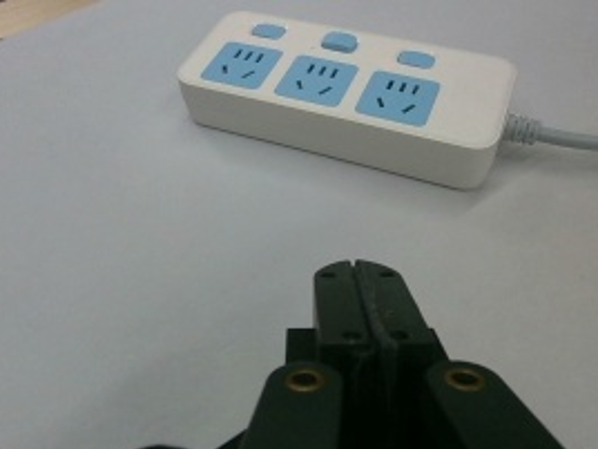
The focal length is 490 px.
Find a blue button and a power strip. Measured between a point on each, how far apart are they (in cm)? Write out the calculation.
Blue button: at (340, 41), depth ≈ 25.9 cm
Power strip: at (389, 103), depth ≈ 23.3 cm
Difference in the image plane ≈ 4.8 cm
Depth difference = 25.9 - 23.3 = 2.6 cm
Distance = sqrt(difference in the image plane^2 + depth difference^2) = sqrt(4.8^2 + 2.6^2) = 5.5 cm
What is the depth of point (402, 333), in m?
0.084
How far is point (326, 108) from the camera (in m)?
0.233
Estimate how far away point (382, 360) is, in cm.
8.0
